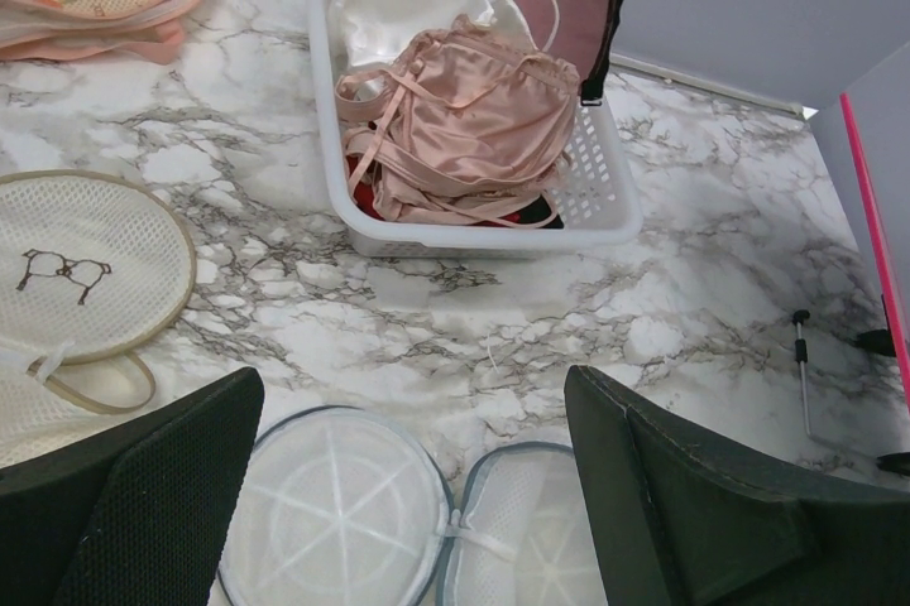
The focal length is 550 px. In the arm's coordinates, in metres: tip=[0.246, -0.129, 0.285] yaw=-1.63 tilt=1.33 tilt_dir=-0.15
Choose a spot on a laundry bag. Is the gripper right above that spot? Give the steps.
Laundry bag: pixel (350, 535)
Going straight down, the gripper lands at: (300, 490)
Error right in the image ≈ 0.036 m
Error up in the image ≈ -0.029 m
Image right, in the arm's axes = (cos(yaw), sin(yaw)) = (cos(-1.63), sin(-1.63)) = (-0.059, -0.998)
Image up, in the arm's axes = (-sin(yaw), cos(yaw)) = (0.998, -0.059)
Move = error right × image right + error up × image up = 0.036 × (-0.059, -0.998) + (-0.029) × (0.998, -0.059) = (-0.031, -0.034) m
Target = tip + move = (0.246, -0.129) + (-0.031, -0.034) = (0.215, -0.163) m
Distance to move = √((-0.031)² + (-0.034)²) = 0.046 m
Lined up (within 0.02 m)? 0.046 ≥ 0.02, so no
